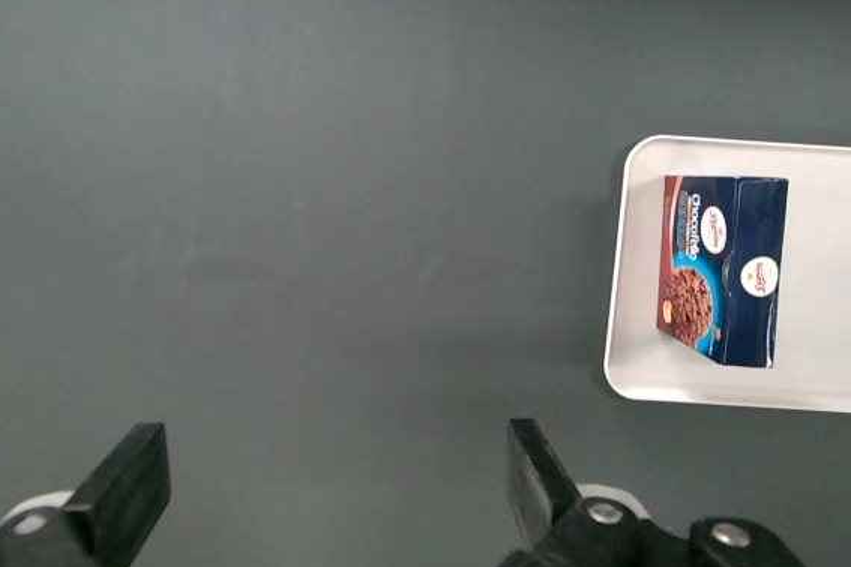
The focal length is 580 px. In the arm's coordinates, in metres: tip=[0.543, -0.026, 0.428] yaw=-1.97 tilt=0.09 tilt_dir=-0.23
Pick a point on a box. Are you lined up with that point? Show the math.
Box: at (727, 266)
Going straight down, the gripper lands at: (367, 253)
Error right in the picture ≈ 0.290 m
Error up in the picture ≈ 0.001 m
Picture right, in the arm's axes = (cos(yaw), sin(yaw)) = (cos(-1.97), sin(-1.97)) = (-0.389, -0.921)
Picture up, in the arm's axes = (-sin(yaw), cos(yaw)) = (0.921, -0.389)
Move = error right × picture right + error up × picture up = 0.290 × (-0.389, -0.921) + 0.001 × (0.921, -0.389) = (-0.112, -0.267) m
Goal = tip + move = (0.543, -0.026) + (-0.112, -0.267) = (0.431, -0.293) m
Length of the move = √((-0.112)² + (-0.267)²) = 0.290 m
Lined up (within 0.02 m)? 0.290 ≥ 0.02, so no
